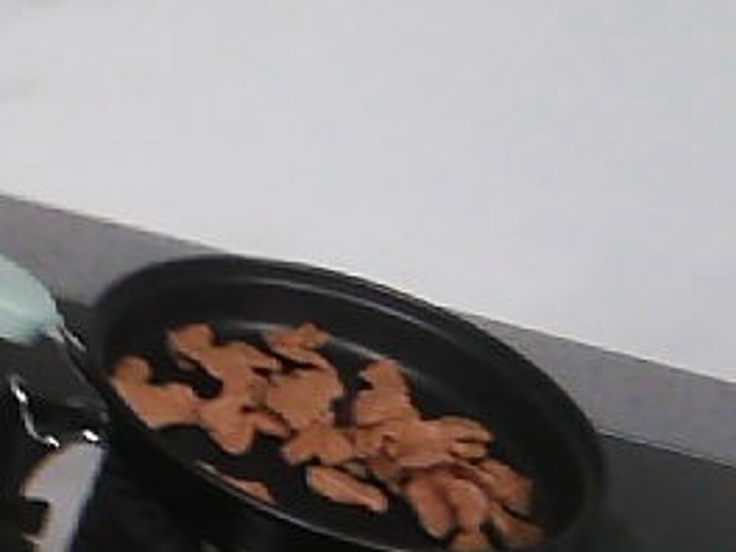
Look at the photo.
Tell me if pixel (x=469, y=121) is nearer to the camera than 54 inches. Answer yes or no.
yes
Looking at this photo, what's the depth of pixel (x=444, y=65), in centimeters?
66.8
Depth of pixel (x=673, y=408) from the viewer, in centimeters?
71.9
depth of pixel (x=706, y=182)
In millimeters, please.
715
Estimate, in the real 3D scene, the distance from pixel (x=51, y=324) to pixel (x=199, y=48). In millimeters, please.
303
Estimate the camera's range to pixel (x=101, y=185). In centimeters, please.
67.7
